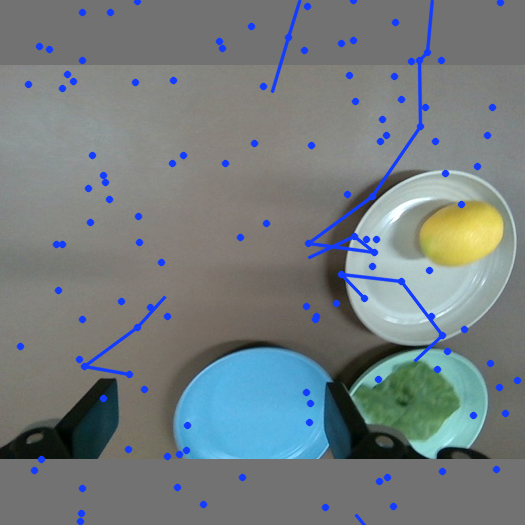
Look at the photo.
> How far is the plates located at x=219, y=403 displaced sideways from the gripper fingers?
1.9 cm left
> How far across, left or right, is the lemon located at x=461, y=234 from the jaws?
22.0 cm right
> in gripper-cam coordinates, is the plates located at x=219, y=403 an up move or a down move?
down
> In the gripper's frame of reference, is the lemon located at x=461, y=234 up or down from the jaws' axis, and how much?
7.7 cm up
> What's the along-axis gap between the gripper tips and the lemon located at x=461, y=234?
18.1 cm
